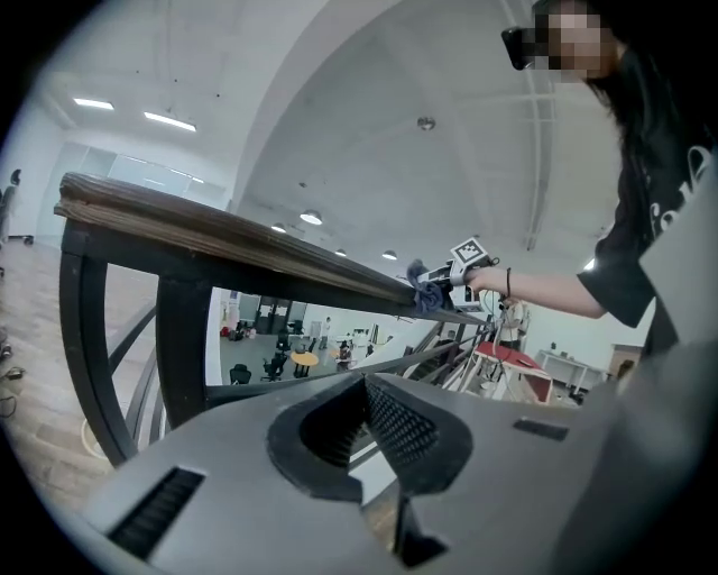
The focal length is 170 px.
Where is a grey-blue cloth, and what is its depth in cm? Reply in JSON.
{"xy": [427, 298], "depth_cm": 44.2}
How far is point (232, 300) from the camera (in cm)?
649.1
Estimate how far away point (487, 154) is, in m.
1.996
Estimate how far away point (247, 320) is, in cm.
720.6
